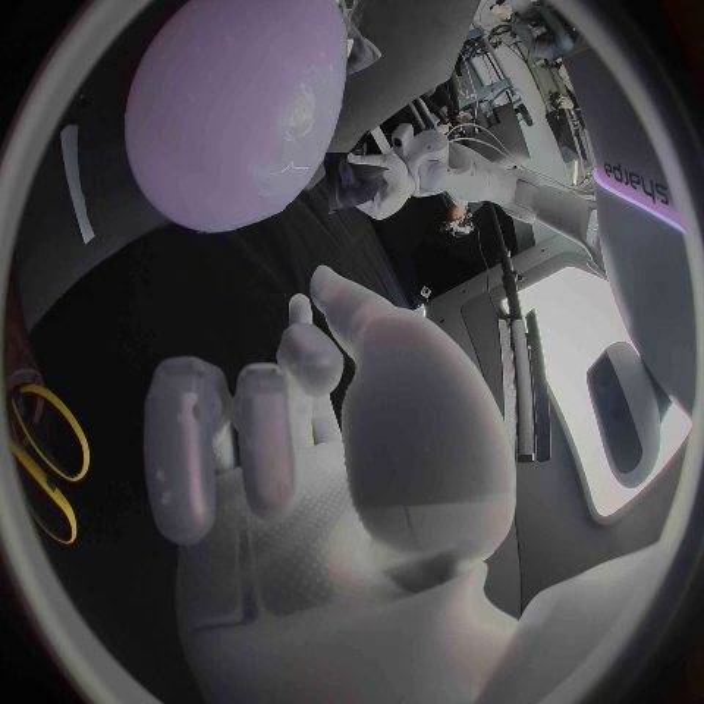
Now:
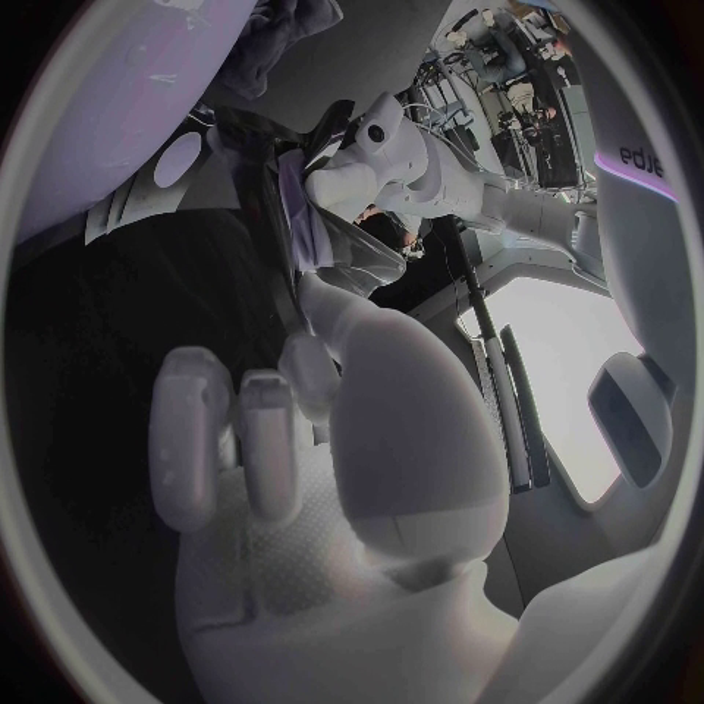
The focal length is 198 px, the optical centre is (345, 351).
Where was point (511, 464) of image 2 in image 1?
[520, 434]
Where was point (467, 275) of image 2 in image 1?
[501, 258]
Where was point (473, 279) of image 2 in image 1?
[507, 263]
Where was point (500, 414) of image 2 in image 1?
[516, 387]
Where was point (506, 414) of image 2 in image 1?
[521, 388]
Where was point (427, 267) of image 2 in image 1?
[477, 244]
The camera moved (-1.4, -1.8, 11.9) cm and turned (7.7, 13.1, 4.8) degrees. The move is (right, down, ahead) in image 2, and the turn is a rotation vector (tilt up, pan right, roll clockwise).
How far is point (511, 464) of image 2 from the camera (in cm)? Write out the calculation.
Match in image 1: (520, 434)
Lens distortion: too large to triangulate
Depth ≈ 34.6 cm
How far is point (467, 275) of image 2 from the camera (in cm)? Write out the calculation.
Match in image 1: (501, 258)
Lens distortion: too large to triangulate
Depth ≈ 57.9 cm
